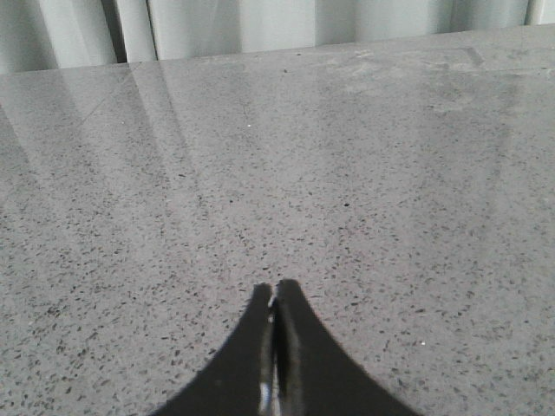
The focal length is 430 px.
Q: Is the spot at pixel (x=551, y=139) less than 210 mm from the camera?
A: No.
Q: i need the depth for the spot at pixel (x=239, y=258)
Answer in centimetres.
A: 23.1 cm.
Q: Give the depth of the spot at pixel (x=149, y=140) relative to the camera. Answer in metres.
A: It's 0.380 m away.
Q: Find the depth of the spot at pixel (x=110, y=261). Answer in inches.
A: About 9.4 in.
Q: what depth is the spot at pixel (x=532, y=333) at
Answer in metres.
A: I'd say 0.175 m.
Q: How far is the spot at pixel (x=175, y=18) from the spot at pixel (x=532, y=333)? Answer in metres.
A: The distance is about 0.573 m.
